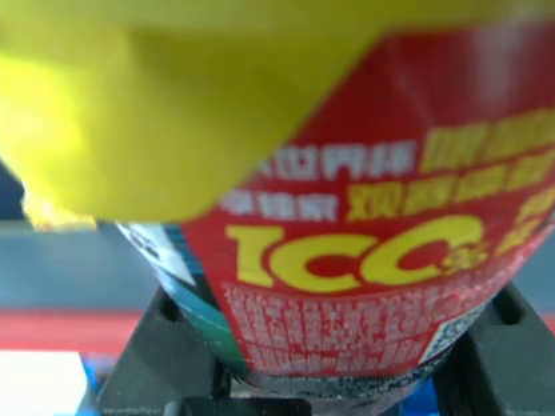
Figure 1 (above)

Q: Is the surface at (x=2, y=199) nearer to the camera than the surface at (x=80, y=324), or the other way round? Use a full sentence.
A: Of the two, the surface at (x=80, y=324) and the surface at (x=2, y=199), the one nearest the camera is the surface at (x=80, y=324).
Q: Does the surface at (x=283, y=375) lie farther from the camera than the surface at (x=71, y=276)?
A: No
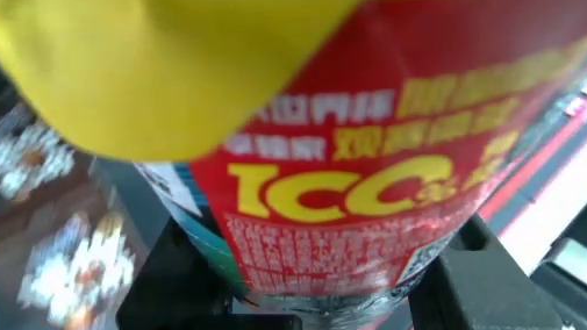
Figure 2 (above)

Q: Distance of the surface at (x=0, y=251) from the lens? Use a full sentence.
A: Relative to the camera, the surface at (x=0, y=251) sits at a depth of 8.7 inches.
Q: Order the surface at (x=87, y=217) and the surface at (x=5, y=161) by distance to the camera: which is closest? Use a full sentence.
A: Comparing the surface at (x=87, y=217) with the surface at (x=5, y=161), the nearer to the camera is the surface at (x=87, y=217).
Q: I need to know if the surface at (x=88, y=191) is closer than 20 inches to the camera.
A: Yes
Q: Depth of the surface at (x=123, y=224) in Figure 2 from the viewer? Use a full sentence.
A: The surface at (x=123, y=224) in Figure 2 appears at a camera distance of 10.8 inches.
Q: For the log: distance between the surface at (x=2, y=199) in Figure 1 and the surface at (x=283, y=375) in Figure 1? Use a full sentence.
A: Measured point to point, the surface at (x=2, y=199) in Figure 1 and the surface at (x=283, y=375) in Figure 1 are 18.4 inches apart.
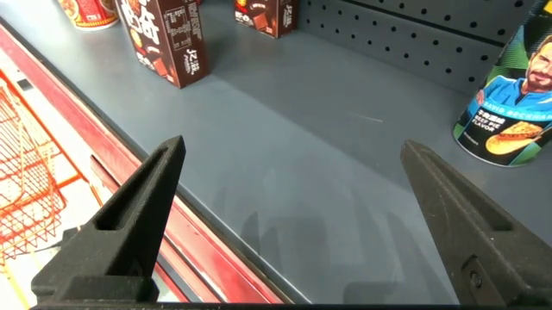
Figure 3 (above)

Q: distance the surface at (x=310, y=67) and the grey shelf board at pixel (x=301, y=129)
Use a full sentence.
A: Between the surface at (x=310, y=67) and the grey shelf board at pixel (x=301, y=129), the distance is 4.7 inches.
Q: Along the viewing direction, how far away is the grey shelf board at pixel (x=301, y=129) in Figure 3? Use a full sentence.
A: The grey shelf board at pixel (x=301, y=129) in Figure 3 has a depth from the camera of 11.6 inches.
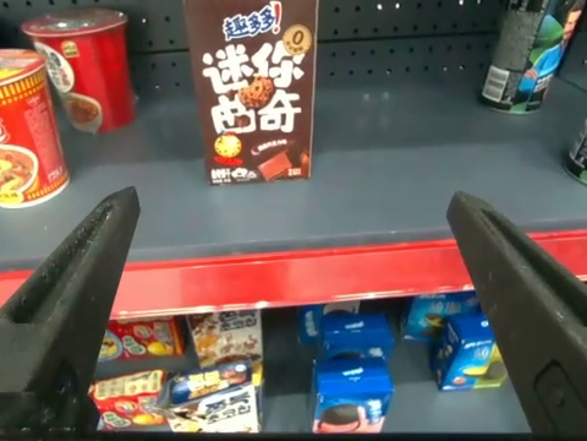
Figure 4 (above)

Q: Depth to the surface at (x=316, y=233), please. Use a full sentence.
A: From the lens, the surface at (x=316, y=233) is about 11.7 inches away.
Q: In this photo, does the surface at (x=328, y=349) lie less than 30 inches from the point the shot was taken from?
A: Yes
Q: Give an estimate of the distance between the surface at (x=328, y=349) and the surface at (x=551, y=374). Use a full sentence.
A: In the real scene, the surface at (x=328, y=349) and the surface at (x=551, y=374) are separated by 19.0 inches, point to point.
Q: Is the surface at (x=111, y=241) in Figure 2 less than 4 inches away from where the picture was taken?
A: No
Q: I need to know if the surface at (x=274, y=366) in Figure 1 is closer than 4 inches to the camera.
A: Yes
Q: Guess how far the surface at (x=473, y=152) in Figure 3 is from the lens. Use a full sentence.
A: The camera sees the surface at (x=473, y=152) in Figure 3 at a depth of 10.7 inches.
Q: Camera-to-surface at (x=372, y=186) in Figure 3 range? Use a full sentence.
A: The depth at the surface at (x=372, y=186) in Figure 3 is 9.7 inches.
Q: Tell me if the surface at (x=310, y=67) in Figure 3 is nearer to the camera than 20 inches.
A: Yes
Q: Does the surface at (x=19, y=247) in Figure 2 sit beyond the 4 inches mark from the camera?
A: Yes
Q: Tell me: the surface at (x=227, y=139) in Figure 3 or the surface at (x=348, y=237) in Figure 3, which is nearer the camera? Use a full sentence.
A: From the camera's viewpoint, the closer of the surface at (x=227, y=139) in Figure 3 and the surface at (x=348, y=237) in Figure 3 is the surface at (x=348, y=237) in Figure 3.
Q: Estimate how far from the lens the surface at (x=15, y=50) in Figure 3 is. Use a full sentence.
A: The camera is separated from the surface at (x=15, y=50) in Figure 3 by 16.1 inches.
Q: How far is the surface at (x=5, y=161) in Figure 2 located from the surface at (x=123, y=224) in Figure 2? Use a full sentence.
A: distance from the surface at (x=5, y=161) in Figure 2 to the surface at (x=123, y=224) in Figure 2 is roughly 7.3 inches
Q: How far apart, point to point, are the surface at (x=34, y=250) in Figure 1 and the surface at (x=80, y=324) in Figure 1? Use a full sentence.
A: The segment joining the surface at (x=34, y=250) in Figure 1 and the surface at (x=80, y=324) in Figure 1 has a length of 4.7 inches.
